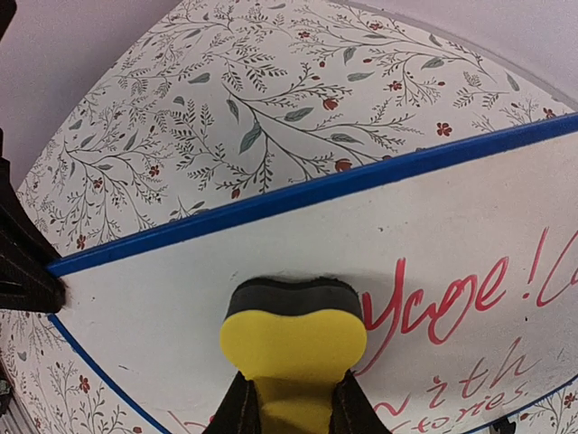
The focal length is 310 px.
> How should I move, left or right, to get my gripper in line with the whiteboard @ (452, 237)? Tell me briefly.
The whiteboard @ (452, 237)? right.
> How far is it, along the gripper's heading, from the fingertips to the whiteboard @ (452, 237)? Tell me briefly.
It's 0.010 meters.
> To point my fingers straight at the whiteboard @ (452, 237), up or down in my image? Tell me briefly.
Camera frame says up.
